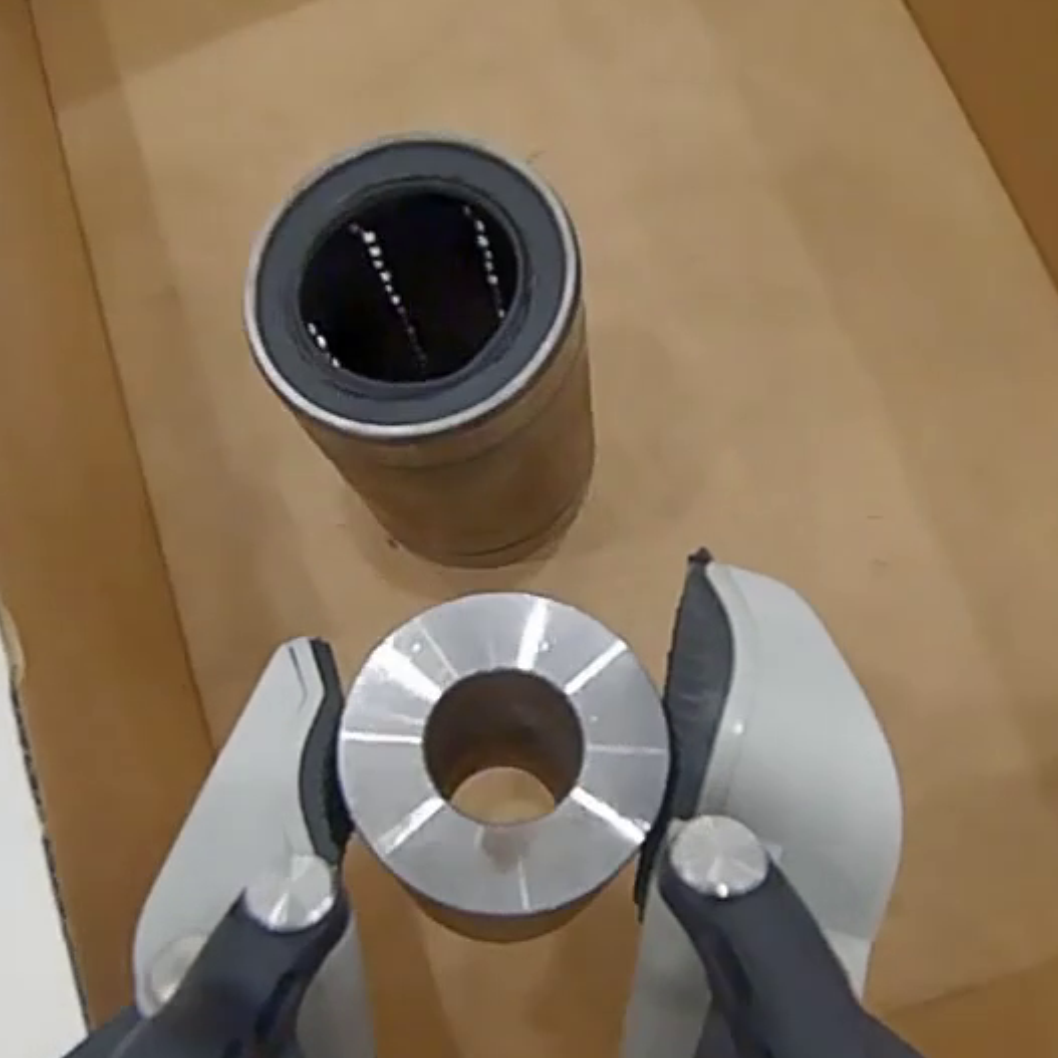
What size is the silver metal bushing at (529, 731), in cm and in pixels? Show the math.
True size ≈ 3.7 cm
Endpoints: (384, 866), (626, 642)
Size in pixels = sqrt((626 - 384)^2 + (866 - 642)^2) = 330 px
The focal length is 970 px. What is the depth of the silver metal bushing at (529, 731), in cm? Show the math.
Distance from the camera = focal length * true size / size in pixels = 970 * 3.7 / 330 = 10.9 cm
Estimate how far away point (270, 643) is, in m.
0.204
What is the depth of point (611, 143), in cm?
21.5
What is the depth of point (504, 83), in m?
0.222
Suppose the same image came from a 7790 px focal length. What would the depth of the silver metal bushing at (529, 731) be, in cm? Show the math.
Distance from the camera = focal length * true size / size in pixels = 7790 * 3.7 / 330 = 87.3 cm
